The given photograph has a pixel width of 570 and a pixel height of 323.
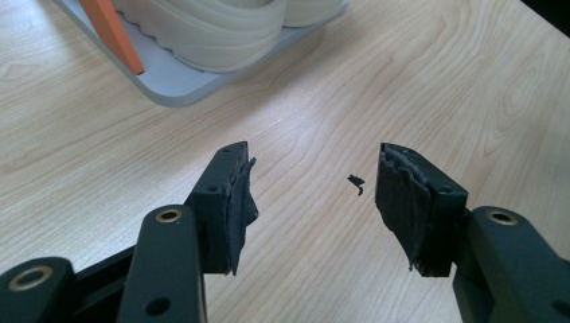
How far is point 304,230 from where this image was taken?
19.1 centimetres

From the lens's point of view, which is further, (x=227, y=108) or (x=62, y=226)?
(x=227, y=108)

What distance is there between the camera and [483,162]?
0.883ft

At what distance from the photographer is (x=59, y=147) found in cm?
17.1

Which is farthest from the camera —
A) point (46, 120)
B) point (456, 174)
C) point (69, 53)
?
point (456, 174)

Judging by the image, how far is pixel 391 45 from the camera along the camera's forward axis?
0.31m

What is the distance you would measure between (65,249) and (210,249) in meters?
0.12

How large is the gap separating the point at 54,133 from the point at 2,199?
4.4 cm

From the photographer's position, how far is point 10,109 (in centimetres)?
17.3

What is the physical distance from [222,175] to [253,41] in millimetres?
137

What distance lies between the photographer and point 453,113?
0.29 meters

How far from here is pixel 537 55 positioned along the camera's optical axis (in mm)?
394

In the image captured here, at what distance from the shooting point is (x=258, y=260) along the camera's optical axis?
175 mm

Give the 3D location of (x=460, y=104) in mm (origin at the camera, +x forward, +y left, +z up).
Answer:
(298, -180, 59)

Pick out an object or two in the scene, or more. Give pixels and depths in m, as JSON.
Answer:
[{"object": "orange post", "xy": [114, 32], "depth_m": 0.175}]

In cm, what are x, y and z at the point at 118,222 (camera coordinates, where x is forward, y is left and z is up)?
(16.2, 9.3, -3.4)

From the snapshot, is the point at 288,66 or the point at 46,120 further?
the point at 288,66

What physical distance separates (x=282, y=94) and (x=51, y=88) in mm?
157
